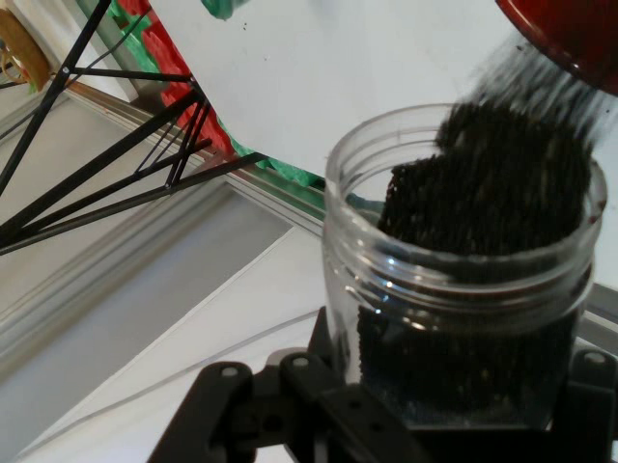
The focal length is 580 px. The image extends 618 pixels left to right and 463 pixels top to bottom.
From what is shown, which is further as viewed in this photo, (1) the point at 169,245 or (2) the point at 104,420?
(1) the point at 169,245

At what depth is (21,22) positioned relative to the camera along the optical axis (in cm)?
186.0

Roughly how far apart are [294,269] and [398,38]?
55.6 centimetres

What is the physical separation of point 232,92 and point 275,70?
16.4cm

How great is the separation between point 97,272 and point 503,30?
37.21 inches

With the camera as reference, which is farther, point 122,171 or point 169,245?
point 122,171

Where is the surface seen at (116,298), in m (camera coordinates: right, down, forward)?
(-0.353, 0.123, 1.075)

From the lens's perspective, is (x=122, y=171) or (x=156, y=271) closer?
(x=156, y=271)

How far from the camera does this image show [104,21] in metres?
1.201

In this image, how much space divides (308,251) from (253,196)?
0.212 m

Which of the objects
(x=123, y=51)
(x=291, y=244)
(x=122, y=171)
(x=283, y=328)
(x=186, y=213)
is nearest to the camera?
(x=283, y=328)

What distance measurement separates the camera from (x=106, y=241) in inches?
44.32

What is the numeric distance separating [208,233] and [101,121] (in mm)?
1063

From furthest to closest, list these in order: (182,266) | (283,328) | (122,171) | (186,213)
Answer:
(122,171) > (186,213) > (182,266) > (283,328)

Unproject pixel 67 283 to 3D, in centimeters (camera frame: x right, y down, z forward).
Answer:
(-44.7, 9.6, 108.6)

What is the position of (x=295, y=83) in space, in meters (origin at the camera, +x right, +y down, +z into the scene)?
(-0.013, -0.149, 0.588)

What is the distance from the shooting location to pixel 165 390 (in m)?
0.837

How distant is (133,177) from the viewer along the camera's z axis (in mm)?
1074

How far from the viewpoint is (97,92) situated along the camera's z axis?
6.790ft

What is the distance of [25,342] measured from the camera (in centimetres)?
104.1

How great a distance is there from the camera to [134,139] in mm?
964

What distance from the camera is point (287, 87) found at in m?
0.611

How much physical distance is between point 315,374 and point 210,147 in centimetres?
114.0
